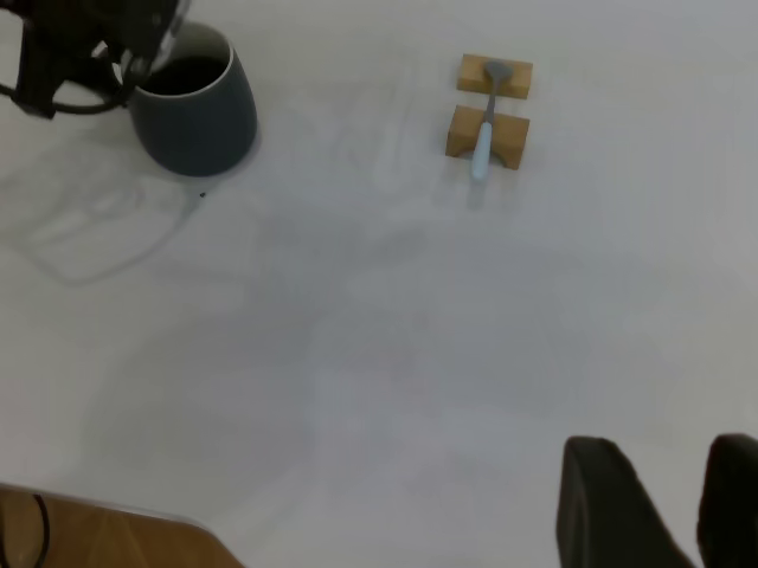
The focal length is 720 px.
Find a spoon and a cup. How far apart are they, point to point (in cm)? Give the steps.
Spoon: at (486, 133), depth ≈ 53.8 cm
Cup: at (196, 113), depth ≈ 51.3 cm
Gap in the image plane ≈ 21.0 cm
Depth gap = 53.8 - 51.3 = 2.5 cm
Total distance = √(gap in the image plane² + depth gap²) = √(21.0² + 2.5²) = 21.1 cm
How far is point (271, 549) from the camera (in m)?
0.432
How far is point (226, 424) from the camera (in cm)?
47.1
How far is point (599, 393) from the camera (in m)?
0.480
